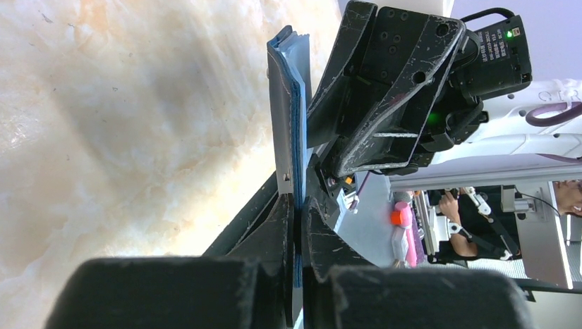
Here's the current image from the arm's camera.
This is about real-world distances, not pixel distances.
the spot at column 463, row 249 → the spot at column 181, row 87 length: 151.5 cm
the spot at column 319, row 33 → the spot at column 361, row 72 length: 32.3 cm
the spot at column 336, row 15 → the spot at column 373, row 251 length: 49.4 cm
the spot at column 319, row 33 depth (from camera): 51.7 cm
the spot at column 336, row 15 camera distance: 61.6 cm
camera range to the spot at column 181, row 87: 24.0 cm
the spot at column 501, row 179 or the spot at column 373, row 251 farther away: The spot at column 501, row 179
